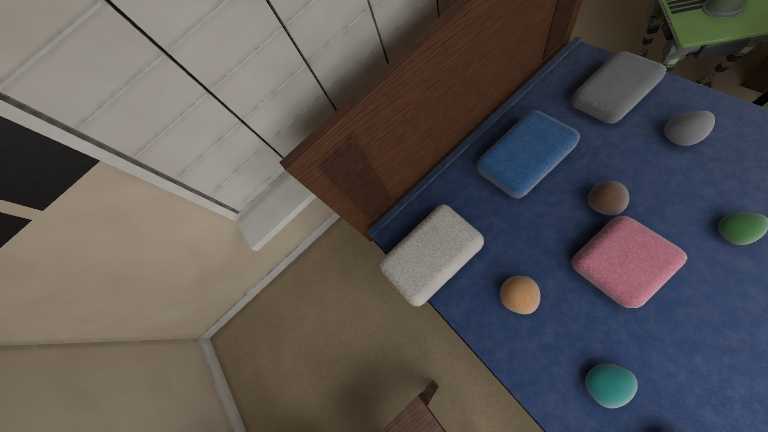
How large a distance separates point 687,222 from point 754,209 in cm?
25.2

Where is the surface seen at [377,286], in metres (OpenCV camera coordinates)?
(-0.052, 0.559, 2.183)

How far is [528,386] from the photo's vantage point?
1.23m

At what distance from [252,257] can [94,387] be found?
1069mm

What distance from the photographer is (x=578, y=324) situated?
125.4cm

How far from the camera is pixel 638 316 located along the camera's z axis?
120.4 centimetres

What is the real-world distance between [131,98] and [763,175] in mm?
2713

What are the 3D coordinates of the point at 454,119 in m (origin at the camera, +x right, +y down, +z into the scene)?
(0.411, -0.563, 1.605)

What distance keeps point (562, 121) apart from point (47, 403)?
3.11 metres

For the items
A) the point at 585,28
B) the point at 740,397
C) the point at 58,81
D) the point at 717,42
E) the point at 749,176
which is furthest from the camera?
the point at 585,28

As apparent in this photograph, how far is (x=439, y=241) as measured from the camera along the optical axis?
1435mm

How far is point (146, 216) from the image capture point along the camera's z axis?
56.16 inches

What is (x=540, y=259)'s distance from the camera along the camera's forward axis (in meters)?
1.40

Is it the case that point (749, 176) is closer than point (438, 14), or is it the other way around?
point (749, 176)

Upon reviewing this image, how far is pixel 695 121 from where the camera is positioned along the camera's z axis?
4.203 ft

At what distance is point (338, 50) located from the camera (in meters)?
1.44

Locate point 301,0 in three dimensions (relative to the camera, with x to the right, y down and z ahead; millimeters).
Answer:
(-357, -932, 1190)

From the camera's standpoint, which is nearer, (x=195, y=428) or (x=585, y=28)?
(x=195, y=428)

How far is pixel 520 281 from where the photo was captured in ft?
4.14

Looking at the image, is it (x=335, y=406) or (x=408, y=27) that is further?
(x=335, y=406)

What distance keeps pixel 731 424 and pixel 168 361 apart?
3044 millimetres

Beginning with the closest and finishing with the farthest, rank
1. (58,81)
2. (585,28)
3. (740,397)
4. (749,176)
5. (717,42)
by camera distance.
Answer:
1. (58,81)
2. (740,397)
3. (749,176)
4. (717,42)
5. (585,28)

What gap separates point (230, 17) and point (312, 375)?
2220mm
